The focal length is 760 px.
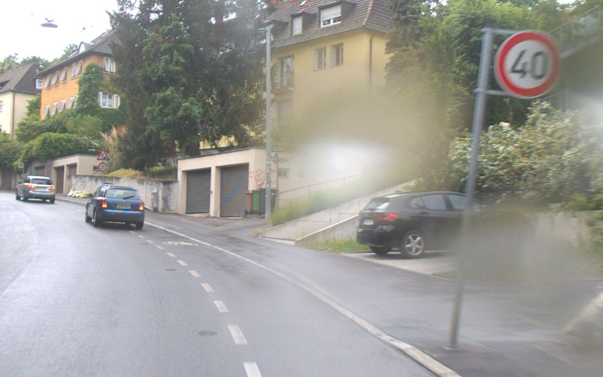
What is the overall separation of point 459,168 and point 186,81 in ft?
73.9

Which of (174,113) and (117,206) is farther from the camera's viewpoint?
(174,113)

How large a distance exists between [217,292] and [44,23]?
52.1 ft

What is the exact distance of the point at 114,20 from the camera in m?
46.1

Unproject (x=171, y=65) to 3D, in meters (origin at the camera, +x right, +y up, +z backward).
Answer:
(-6.99, 6.29, -40.80)

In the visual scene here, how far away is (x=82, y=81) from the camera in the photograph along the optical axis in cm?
7290

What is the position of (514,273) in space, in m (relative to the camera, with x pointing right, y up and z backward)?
(3.60, -1.37, -13.07)

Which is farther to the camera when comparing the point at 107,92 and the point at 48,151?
the point at 107,92

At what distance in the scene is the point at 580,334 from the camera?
7.91 meters

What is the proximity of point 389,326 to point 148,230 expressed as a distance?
62.0 ft

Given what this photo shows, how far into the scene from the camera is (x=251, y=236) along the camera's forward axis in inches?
1010

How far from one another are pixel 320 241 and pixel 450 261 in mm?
6658

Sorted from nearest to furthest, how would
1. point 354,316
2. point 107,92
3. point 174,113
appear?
point 354,316 < point 174,113 < point 107,92

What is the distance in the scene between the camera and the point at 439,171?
2172cm

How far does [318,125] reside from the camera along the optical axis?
161 ft

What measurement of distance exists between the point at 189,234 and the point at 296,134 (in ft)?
60.0

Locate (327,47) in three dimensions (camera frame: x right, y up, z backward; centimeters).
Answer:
(168, 856, -4866)

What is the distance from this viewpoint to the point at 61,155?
65.6 m

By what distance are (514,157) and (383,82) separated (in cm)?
2728

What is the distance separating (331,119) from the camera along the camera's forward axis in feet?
158

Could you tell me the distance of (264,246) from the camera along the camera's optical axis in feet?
68.1

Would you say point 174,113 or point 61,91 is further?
point 61,91

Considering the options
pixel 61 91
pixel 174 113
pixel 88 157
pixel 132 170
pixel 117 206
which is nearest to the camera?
pixel 117 206
